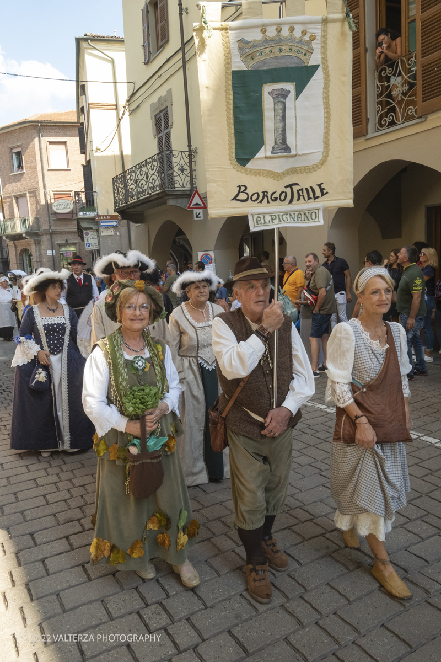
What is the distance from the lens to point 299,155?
9.37 ft

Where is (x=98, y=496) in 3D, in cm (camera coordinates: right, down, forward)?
(-74, 101, 294)

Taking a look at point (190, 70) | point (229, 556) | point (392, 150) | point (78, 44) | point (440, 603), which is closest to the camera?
point (440, 603)

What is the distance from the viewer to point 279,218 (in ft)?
9.41

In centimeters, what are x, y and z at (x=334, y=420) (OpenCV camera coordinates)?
(131, 103, 557)

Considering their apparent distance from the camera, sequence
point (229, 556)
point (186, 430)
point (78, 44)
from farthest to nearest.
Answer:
point (78, 44) > point (186, 430) > point (229, 556)

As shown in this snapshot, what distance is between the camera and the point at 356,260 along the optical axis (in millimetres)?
9742

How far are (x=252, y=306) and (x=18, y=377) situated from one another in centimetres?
343

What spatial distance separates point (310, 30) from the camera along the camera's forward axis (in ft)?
9.16

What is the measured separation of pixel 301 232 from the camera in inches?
396

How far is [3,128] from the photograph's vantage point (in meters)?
34.5

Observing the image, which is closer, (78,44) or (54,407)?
(54,407)

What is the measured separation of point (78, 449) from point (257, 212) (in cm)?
351

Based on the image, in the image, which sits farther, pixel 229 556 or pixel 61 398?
pixel 61 398

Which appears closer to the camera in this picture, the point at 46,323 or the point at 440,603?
the point at 440,603

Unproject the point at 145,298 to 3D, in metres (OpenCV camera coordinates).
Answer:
(-0.44, -0.19, 2.85)

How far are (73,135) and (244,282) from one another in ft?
122

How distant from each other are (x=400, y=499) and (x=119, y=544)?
170 centimetres

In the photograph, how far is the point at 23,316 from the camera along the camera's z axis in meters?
5.18

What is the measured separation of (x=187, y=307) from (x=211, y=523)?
1789 mm

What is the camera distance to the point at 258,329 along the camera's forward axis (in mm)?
2609

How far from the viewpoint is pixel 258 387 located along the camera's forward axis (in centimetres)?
274

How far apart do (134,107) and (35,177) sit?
20.1 meters
